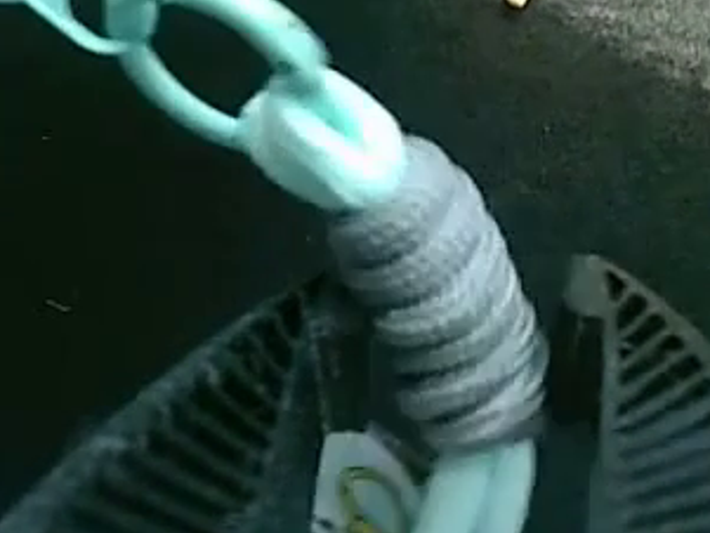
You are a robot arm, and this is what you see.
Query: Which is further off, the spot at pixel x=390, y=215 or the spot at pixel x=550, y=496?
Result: The spot at pixel x=550, y=496.
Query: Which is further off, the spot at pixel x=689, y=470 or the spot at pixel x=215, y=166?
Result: The spot at pixel x=215, y=166.
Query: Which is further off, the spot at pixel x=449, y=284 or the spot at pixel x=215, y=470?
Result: The spot at pixel x=449, y=284.
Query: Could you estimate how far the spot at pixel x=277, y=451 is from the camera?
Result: 11 centimetres or so.
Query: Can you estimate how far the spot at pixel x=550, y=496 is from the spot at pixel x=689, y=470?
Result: Straight line: 20 centimetres.
